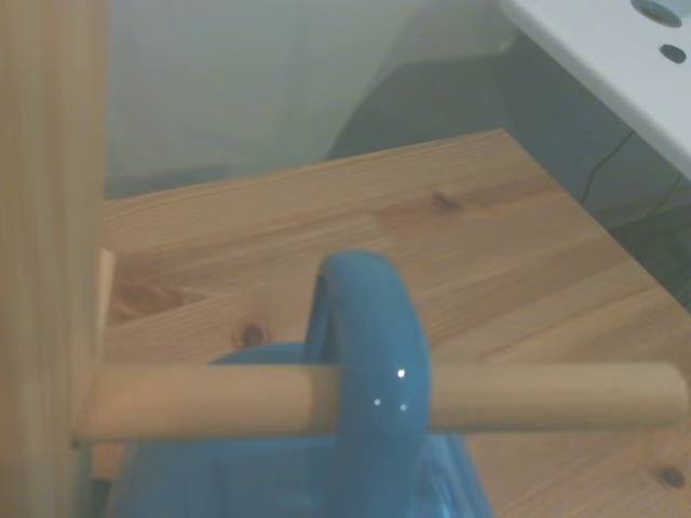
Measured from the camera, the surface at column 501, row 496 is 334mm away.
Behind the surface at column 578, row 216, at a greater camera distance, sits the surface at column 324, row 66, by 318mm.
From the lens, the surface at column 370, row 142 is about 1007mm away.
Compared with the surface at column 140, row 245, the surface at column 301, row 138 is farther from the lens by 539mm.
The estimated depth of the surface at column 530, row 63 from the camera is 1063mm.
